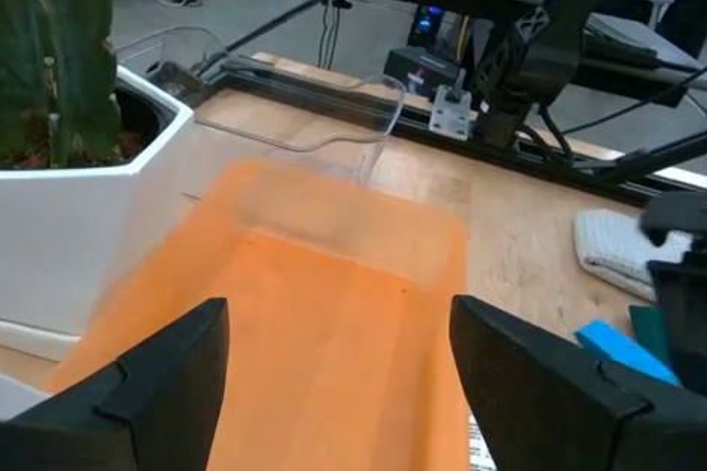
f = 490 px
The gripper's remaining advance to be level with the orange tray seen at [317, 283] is 0.25 metres.
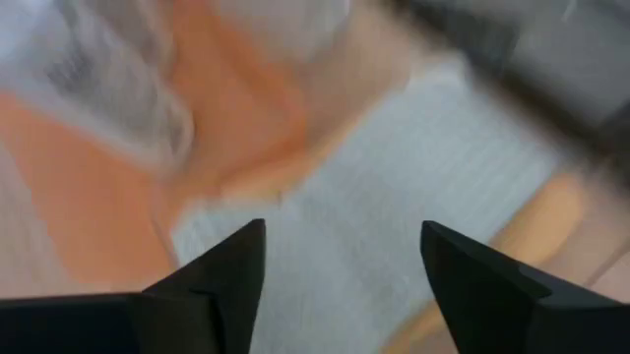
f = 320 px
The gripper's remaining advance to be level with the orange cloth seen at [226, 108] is 0.22 metres.
